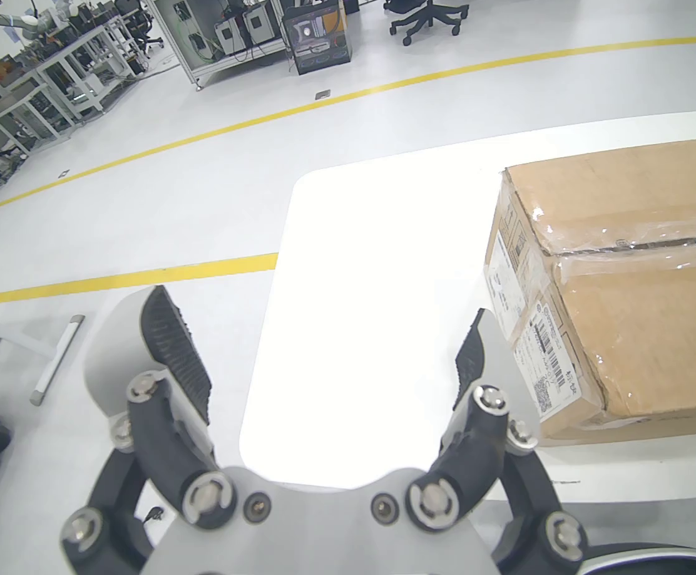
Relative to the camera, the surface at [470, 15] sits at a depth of 2.36 m.
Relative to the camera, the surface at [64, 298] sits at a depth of 1.36 m.
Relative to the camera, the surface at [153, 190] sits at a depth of 1.77 m.
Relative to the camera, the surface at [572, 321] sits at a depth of 0.22 m.
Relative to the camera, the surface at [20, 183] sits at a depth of 2.25 m.
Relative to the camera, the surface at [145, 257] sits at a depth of 1.44 m.
